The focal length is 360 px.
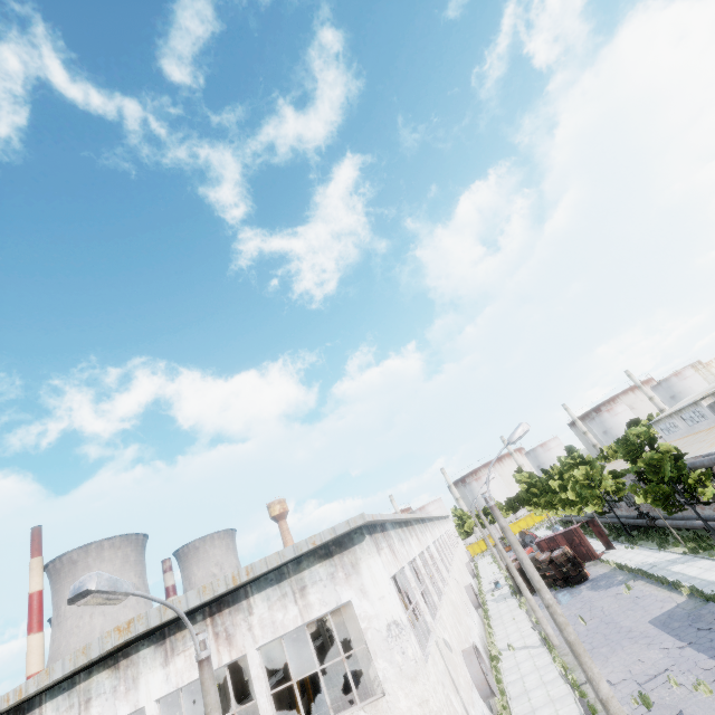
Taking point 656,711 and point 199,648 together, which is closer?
point 199,648

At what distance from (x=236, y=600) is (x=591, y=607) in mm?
25596

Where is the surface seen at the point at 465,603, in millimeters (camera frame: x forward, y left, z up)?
(28016, -8448, -19305)

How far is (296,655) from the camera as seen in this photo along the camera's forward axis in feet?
94.4

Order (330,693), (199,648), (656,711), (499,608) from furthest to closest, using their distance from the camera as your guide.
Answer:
(499,608) → (330,693) → (656,711) → (199,648)

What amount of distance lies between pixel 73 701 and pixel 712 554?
1367 inches

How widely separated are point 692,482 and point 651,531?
49.5 ft

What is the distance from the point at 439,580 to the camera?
2244cm

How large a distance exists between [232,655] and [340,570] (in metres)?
4.65

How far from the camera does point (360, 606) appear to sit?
11836 millimetres

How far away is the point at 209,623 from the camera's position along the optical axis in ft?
42.3

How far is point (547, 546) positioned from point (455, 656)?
28.7 meters

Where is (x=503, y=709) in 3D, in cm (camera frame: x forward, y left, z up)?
(1842, -751, -1816)

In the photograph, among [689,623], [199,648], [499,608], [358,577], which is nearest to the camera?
[199,648]

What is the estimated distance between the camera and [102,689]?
13000 mm

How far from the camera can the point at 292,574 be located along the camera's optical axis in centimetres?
1277

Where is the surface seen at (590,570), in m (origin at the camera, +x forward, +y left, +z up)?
(32.84, -21.40, -19.55)

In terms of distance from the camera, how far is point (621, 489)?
117ft

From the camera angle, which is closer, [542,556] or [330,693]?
[330,693]

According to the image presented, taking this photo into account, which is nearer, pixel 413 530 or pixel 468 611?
pixel 413 530

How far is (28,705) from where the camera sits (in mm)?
13492

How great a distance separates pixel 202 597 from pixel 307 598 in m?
3.80

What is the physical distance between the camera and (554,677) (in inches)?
743
